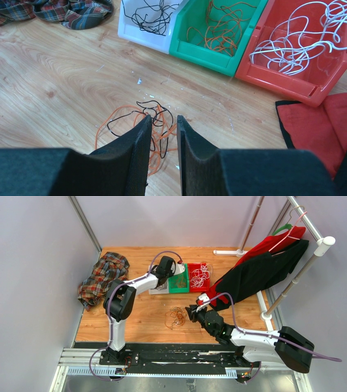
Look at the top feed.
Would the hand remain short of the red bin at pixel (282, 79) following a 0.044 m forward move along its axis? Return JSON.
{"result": true}

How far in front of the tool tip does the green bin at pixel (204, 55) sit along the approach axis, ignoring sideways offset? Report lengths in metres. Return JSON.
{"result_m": 0.159}

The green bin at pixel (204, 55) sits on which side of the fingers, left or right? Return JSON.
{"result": "right"}

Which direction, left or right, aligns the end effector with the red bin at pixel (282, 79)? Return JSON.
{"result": "right"}

